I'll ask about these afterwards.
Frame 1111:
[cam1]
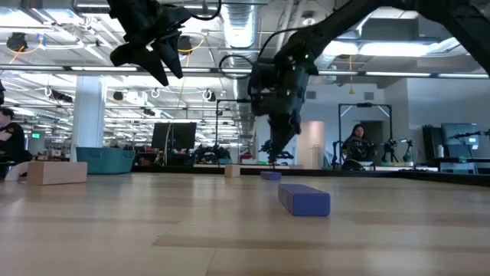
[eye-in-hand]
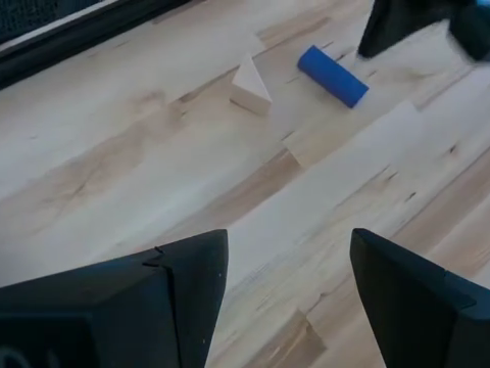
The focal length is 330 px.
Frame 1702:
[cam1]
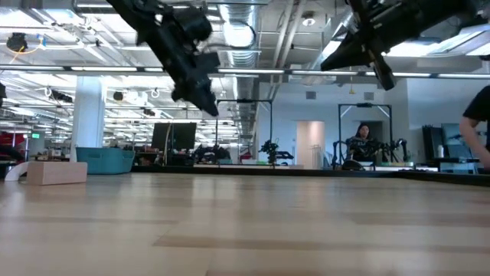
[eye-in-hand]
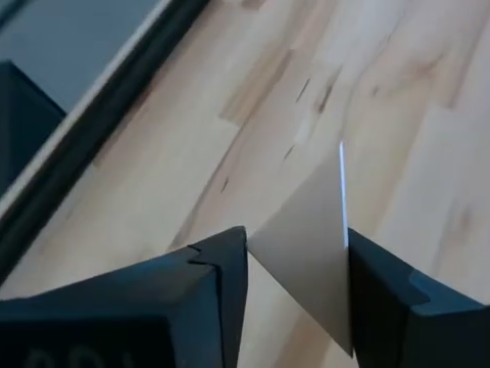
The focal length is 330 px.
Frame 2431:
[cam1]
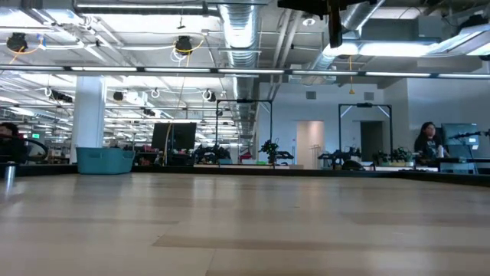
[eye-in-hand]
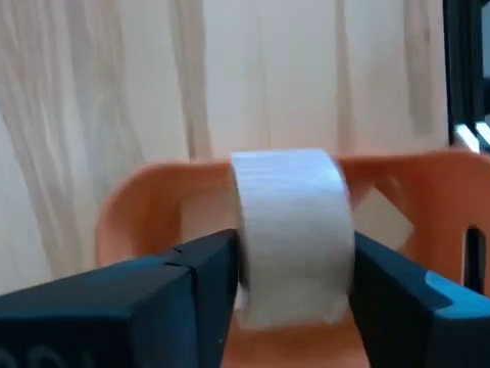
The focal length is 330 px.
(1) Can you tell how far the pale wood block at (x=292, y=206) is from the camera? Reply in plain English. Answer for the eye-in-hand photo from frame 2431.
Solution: Relative to the camera, the pale wood block at (x=292, y=206) sits at a depth of 8 centimetres.
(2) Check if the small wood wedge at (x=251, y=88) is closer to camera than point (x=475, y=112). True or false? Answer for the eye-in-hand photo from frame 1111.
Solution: true
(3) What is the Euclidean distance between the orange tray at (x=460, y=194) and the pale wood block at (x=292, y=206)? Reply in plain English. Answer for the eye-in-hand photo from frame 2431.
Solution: The pale wood block at (x=292, y=206) lies at a distance from the orange tray at (x=460, y=194) of about 10 centimetres.
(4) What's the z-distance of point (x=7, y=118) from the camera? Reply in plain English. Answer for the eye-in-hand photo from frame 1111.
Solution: By my estimate, point (x=7, y=118) is 31 centimetres from the camera.
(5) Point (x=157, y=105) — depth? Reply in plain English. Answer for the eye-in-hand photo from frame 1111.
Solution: Point (x=157, y=105) lies at roughly 33 centimetres from the camera.
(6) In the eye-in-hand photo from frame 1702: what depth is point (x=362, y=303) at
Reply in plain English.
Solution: The camera sees point (x=362, y=303) at a depth of 8 centimetres.
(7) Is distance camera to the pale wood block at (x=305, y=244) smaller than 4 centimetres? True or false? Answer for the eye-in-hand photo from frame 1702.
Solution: false
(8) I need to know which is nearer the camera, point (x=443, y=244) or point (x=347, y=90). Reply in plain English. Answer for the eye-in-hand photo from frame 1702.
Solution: Point (x=443, y=244) and point (x=347, y=90) differ in depth, and the closer of them is point (x=443, y=244).
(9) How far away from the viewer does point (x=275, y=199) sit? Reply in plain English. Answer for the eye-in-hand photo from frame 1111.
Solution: The camera sees point (x=275, y=199) at a depth of 31 centimetres.
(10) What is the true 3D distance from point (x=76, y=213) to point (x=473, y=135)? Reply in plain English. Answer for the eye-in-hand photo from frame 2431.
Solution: The segment joining point (x=76, y=213) and point (x=473, y=135) has a length of 21 centimetres.
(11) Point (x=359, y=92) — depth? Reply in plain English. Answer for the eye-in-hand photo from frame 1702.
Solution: The estimated depth of point (x=359, y=92) from the camera is 28 centimetres.
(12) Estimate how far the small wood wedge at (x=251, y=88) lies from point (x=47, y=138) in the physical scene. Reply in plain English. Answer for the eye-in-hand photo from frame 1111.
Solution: Between point (x=47, y=138) and the small wood wedge at (x=251, y=88), the distance is 19 centimetres.
